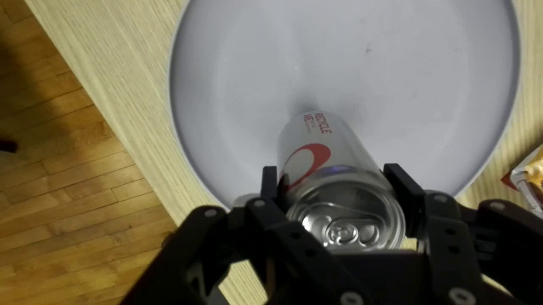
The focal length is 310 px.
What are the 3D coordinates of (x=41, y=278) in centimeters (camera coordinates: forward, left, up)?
(125.6, 93.7, -51.1)

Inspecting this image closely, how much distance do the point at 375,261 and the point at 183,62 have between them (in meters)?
0.20

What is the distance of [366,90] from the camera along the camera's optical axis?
24.7cm

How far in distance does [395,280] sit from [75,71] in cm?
27.1

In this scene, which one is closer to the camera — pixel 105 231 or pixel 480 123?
pixel 480 123

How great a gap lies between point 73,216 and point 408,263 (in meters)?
1.31

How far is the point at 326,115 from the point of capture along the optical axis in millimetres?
208

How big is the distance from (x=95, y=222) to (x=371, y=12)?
1.22 meters

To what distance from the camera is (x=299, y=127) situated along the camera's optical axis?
19.9 centimetres

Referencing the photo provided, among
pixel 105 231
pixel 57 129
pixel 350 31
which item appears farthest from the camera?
pixel 105 231

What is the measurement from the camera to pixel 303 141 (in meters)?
0.17

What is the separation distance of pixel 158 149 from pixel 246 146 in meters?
0.08

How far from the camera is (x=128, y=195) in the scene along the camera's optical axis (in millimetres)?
1099

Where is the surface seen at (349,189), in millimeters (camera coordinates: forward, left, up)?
(132, -32, -16)

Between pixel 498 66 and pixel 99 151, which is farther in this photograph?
pixel 99 151

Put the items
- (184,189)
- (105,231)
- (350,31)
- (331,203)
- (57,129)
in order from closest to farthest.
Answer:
(331,203) → (350,31) → (184,189) → (57,129) → (105,231)

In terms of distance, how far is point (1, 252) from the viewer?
1.21m

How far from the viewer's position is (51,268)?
1236 mm

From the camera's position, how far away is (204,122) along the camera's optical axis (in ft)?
0.83

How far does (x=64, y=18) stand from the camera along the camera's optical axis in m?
0.23

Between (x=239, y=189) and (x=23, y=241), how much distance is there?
1.34 meters

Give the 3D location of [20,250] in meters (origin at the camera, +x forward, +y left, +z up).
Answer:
(1.207, 0.981, -0.379)

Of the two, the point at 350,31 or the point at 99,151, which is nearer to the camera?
the point at 350,31
